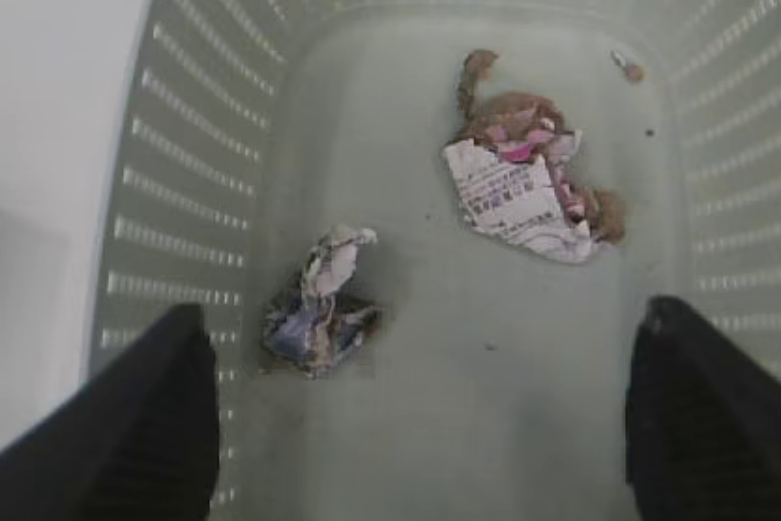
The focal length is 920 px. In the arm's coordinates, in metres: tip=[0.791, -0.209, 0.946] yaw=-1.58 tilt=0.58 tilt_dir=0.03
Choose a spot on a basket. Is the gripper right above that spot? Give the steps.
Basket: pixel (442, 478)
Where the gripper would land: (421, 298)
Error right in the image ≈ 0.005 m
Error up in the image ≈ -0.051 m
Image right, in the arm's axes = (cos(yaw), sin(yaw)) = (cos(-1.58), sin(-1.58)) = (-0.009, -1.000)
Image up, in the arm's axes = (-sin(yaw), cos(yaw)) = (1.000, -0.009)
Move = error right × image right + error up × image up = 0.005 × (-0.009, -1.000) + (-0.051) × (1.000, -0.009) = (-0.051, -0.005) m
Goal = tip + move = (0.791, -0.209) + (-0.051, -0.005) = (0.740, -0.214) m
Distance to move = √((-0.051)² + (-0.005)²) = 0.051 m
Lined up (within 0.02 m)? 0.051 ≥ 0.02, so no
